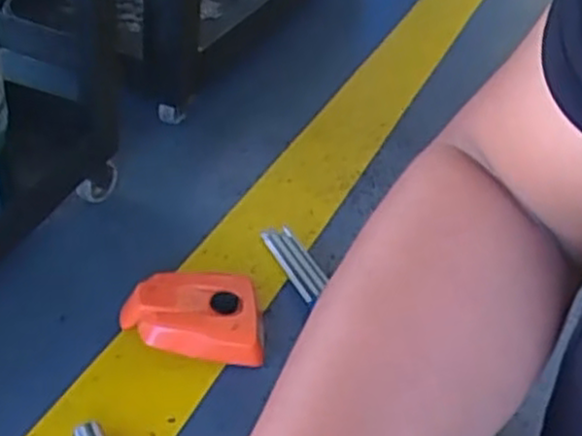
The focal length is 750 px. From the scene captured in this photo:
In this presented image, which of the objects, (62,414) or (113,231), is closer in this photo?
(62,414)

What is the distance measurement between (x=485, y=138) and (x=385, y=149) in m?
0.69

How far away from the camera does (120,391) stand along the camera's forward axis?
2.108ft

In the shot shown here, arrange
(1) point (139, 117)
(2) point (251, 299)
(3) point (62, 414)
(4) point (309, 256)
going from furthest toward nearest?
1. (1) point (139, 117)
2. (4) point (309, 256)
3. (2) point (251, 299)
4. (3) point (62, 414)

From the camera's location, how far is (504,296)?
0.31 meters

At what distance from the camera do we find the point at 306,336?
30.8cm

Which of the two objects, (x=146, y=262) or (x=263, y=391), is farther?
(x=146, y=262)

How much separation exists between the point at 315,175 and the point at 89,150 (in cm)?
29.2

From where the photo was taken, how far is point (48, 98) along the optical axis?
78.2cm

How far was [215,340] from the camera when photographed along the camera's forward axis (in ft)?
2.21

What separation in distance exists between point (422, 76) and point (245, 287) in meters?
0.65

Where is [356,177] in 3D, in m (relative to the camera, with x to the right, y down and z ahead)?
(0.081, -0.052, 0.959)

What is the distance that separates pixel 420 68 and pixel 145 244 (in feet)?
2.05

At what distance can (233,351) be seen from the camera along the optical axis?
67.4 centimetres

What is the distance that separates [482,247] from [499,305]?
0.02m

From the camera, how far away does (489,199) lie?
0.32m

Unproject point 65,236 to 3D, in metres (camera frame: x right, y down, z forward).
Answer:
(-0.235, 0.019, 0.766)

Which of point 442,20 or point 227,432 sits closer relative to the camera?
point 227,432

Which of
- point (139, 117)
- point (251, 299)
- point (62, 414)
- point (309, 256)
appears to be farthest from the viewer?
point (139, 117)

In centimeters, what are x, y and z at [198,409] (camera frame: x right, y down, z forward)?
(-7.9, 16.3, 63.9)

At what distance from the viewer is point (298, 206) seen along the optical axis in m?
0.89

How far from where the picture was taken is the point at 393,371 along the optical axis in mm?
276

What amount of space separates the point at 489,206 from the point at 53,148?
1.801 ft
